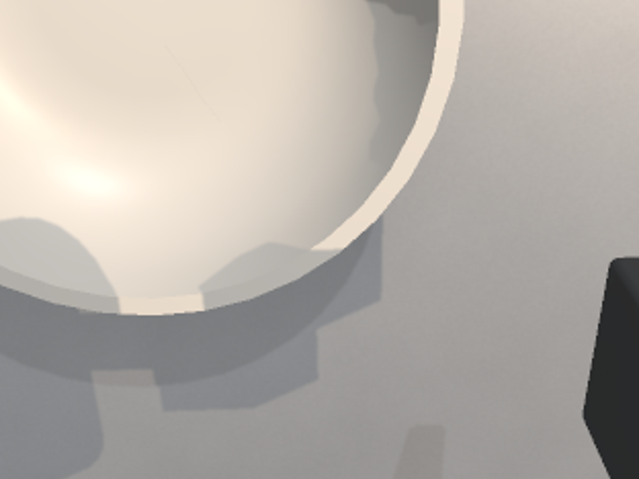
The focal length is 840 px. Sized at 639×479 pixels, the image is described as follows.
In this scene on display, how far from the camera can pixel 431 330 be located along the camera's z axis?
0.517 ft

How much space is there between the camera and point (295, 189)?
12.8 centimetres

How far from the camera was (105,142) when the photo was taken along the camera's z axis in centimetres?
13.2

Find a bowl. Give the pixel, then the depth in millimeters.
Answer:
(121,76), 128 millimeters

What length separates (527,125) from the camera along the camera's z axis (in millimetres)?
139

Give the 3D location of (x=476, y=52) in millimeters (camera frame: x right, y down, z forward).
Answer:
(24, -29, 133)

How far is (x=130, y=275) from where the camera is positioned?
4.97 inches

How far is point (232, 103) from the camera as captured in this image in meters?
0.131

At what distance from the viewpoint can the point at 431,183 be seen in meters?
0.143

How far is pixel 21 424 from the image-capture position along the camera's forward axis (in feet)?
0.541
